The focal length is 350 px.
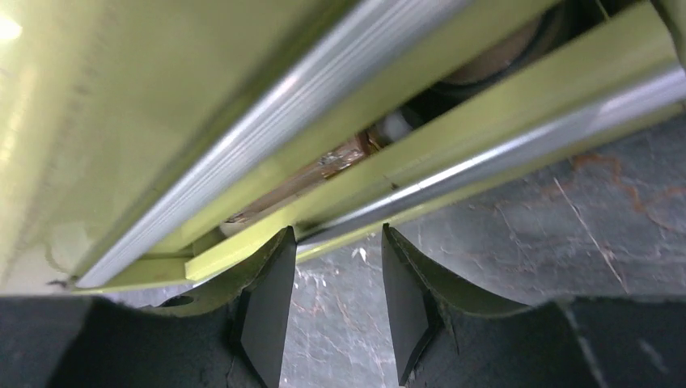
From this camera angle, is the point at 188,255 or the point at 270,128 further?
the point at 188,255

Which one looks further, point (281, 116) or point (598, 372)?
point (281, 116)

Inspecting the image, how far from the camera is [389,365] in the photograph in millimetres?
204

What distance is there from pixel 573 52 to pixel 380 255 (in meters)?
0.154

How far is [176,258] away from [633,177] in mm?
240

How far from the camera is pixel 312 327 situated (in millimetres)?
252

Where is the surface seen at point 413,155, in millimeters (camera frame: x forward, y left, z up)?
(111, -23, 13)

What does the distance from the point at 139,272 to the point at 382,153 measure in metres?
0.169

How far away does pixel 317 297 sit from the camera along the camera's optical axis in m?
0.251

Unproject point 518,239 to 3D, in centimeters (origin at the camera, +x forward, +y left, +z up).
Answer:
(16.0, -8.2, -2.0)

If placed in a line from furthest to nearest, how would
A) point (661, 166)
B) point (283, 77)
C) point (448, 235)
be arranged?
point (448, 235) → point (661, 166) → point (283, 77)

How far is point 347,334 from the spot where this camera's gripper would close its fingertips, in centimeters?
10.9

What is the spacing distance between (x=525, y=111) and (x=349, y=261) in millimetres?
164

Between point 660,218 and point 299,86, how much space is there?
0.467 feet

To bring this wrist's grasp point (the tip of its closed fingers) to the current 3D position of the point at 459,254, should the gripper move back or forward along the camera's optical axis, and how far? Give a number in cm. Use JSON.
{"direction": "forward", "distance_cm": 3.0}

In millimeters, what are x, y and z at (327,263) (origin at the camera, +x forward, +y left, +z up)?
(246, 10, -48)

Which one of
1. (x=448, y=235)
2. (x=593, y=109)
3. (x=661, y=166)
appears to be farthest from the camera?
(x=448, y=235)

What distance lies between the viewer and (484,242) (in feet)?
0.561

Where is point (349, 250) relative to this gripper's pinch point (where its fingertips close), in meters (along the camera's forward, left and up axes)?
(0.083, -0.007, -0.020)

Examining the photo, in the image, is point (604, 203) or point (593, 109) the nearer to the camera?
point (593, 109)

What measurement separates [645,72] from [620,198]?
80 mm

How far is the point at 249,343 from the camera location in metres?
0.071

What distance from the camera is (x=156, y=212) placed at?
106 mm

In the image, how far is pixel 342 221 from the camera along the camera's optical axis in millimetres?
139

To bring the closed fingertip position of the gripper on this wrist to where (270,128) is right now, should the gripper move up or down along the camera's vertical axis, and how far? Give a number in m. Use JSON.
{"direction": "up", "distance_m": 0.031}

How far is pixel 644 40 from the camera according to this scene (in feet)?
0.237

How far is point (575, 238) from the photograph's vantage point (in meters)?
0.145
